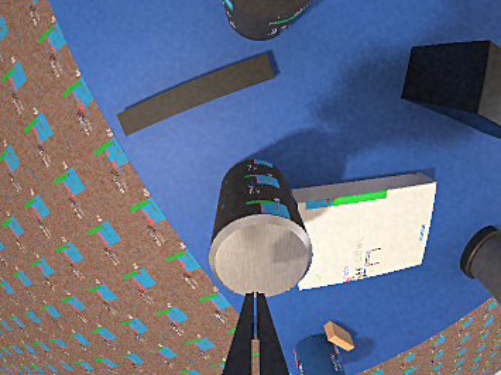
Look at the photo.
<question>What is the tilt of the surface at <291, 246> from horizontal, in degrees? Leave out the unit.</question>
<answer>0</answer>
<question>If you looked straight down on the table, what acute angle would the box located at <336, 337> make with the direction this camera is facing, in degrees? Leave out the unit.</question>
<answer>41</answer>
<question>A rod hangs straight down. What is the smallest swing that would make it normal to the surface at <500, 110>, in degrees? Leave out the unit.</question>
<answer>0</answer>
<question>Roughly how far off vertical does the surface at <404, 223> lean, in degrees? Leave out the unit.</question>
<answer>90</answer>
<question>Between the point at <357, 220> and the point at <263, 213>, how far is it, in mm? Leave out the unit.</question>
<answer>142</answer>
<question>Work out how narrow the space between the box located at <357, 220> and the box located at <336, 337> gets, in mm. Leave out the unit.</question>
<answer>106</answer>
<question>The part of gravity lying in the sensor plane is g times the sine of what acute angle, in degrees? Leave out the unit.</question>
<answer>22</answer>
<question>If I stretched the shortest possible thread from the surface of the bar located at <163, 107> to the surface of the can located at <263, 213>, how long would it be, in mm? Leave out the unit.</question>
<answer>64</answer>
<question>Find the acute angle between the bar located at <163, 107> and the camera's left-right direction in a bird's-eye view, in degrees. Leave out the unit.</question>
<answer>19</answer>
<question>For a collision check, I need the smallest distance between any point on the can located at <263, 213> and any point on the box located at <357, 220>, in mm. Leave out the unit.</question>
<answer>4</answer>
